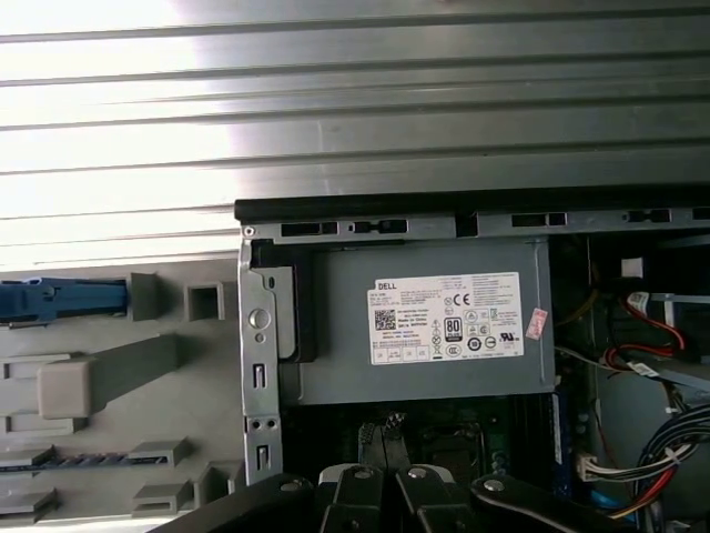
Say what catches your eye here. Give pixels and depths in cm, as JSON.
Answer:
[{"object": "disk", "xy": [61, 299], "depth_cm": 25.4}]

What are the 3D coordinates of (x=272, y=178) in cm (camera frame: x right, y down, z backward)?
(-7.1, -7.9, -37.5)

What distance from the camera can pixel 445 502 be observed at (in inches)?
3.81

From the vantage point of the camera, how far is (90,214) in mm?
372

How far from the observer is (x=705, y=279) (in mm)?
257

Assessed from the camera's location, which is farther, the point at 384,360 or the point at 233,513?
the point at 384,360

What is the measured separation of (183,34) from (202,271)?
206mm

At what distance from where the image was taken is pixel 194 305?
33.4cm

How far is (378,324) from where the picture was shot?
8.57 inches

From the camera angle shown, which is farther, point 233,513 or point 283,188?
point 283,188

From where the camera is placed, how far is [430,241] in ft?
0.71

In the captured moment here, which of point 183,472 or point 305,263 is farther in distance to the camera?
point 183,472

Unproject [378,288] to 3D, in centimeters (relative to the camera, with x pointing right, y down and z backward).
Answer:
(1.2, 0.8, -21.8)

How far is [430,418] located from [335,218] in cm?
21.7

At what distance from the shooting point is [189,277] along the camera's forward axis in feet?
1.20

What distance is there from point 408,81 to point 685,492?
425 mm

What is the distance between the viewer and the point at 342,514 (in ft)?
0.29

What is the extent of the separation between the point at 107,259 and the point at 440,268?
29.6cm
